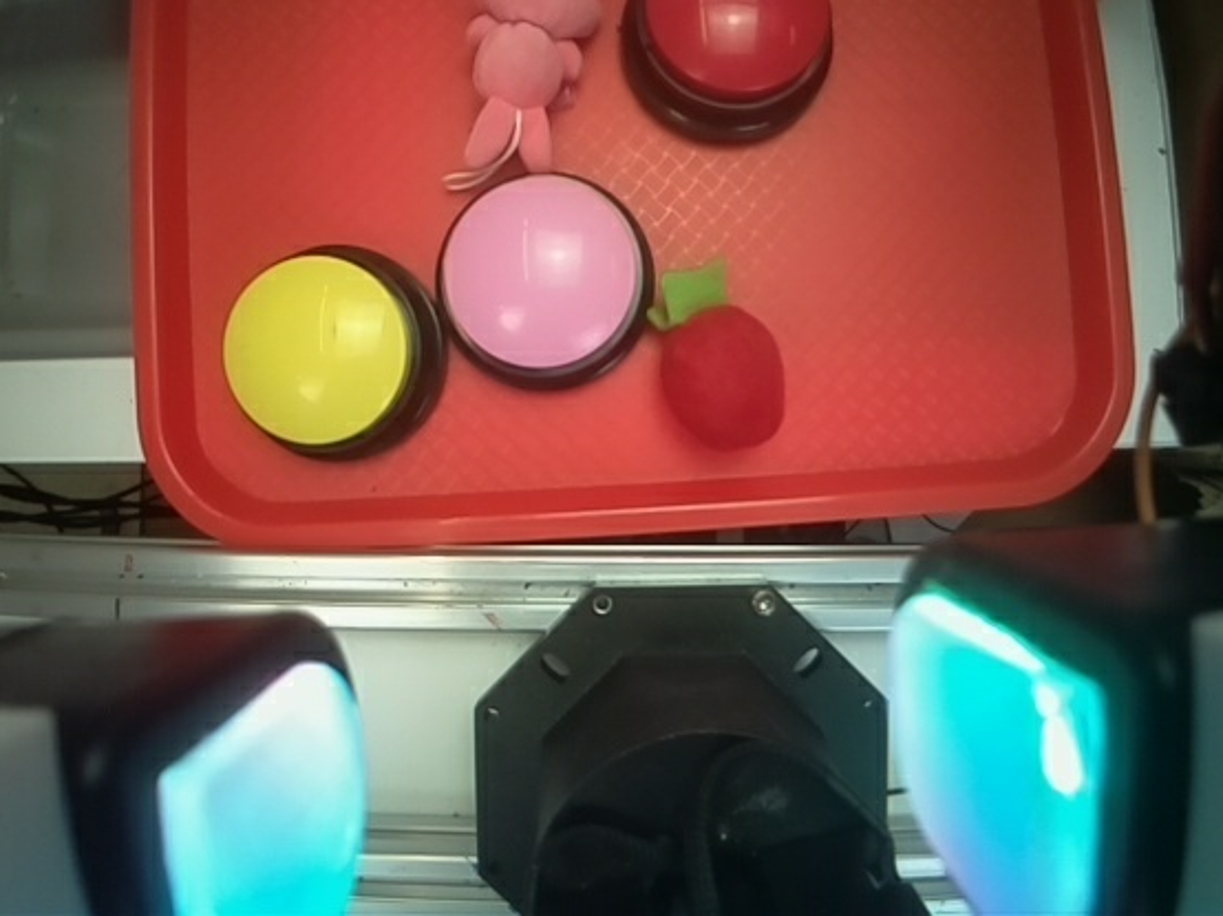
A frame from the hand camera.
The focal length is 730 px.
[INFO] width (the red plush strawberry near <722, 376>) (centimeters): 4.3
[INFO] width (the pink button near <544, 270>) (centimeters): 7.8
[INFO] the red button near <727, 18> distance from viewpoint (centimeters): 26.2
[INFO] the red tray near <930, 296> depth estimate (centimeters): 29.8
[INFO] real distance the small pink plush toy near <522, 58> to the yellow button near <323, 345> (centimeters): 12.8
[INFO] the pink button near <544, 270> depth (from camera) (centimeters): 26.5
